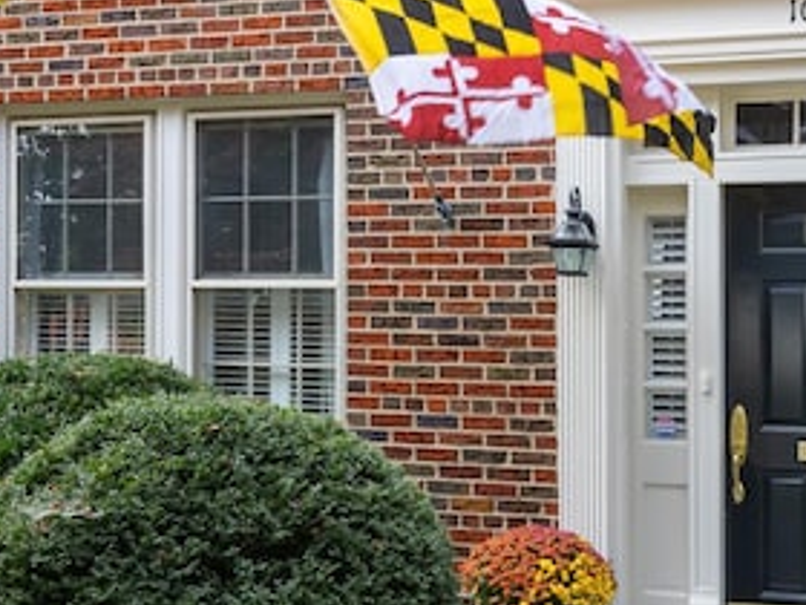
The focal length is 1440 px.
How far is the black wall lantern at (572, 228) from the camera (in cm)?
637.9
